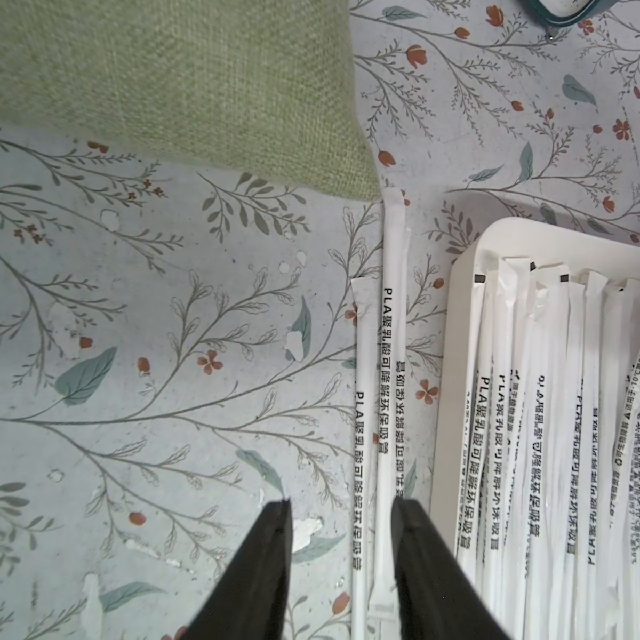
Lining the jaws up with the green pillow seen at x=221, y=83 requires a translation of 0.042 m to the left and 0.099 m up.
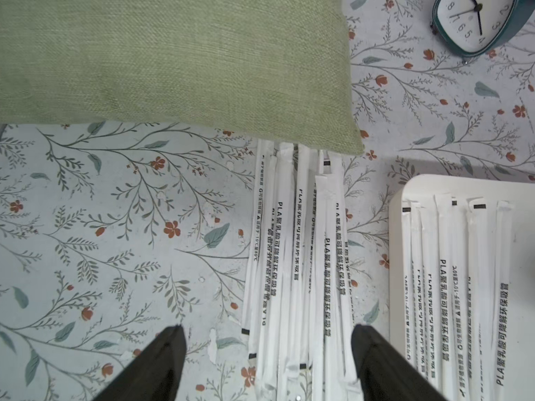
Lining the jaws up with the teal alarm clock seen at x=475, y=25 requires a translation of 0.231 m to the right and 0.141 m up.
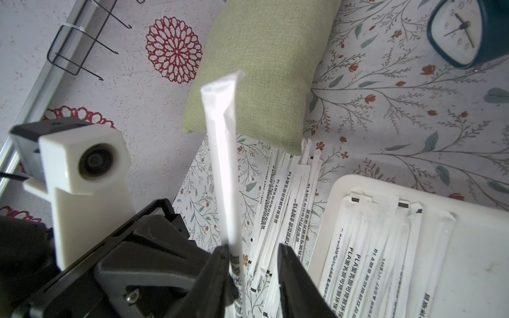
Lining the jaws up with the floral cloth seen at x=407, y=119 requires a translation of 0.220 m to the right and 0.017 m up.
